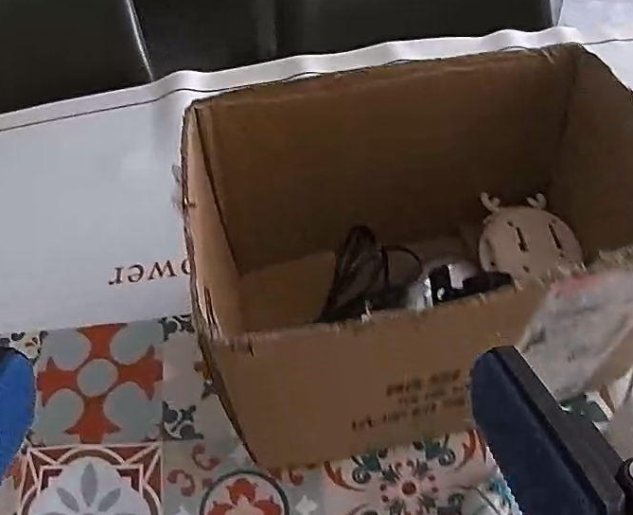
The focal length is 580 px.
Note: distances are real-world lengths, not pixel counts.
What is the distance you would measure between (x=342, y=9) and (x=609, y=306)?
59.6cm

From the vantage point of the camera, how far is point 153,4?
2223 mm

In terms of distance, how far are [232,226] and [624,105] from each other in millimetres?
244

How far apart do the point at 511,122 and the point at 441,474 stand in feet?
0.688

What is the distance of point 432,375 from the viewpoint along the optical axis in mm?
246

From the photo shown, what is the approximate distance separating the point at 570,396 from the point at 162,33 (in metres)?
2.110

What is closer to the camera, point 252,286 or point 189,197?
point 189,197

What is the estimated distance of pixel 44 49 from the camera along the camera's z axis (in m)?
0.581

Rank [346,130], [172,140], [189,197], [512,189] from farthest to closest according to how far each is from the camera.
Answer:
[172,140]
[512,189]
[346,130]
[189,197]

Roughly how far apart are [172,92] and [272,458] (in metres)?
0.398

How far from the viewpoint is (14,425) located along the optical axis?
0.328 ft

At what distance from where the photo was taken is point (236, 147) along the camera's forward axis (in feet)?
1.027

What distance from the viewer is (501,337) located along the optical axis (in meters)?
0.232

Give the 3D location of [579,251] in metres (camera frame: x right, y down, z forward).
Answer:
(0.170, -0.001, 0.350)

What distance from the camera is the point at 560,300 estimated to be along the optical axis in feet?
0.718

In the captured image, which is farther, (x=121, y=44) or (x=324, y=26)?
(x=324, y=26)

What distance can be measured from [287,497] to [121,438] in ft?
0.358

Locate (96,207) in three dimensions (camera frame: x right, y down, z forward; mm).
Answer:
(-185, -40, 466)

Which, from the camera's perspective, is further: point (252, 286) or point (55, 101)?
point (55, 101)

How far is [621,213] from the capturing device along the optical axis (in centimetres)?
30.6

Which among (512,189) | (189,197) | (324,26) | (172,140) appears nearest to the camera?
(189,197)

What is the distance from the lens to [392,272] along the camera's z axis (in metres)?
0.386

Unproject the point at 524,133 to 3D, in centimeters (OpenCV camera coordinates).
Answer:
(13.2, -7.4, 34.3)
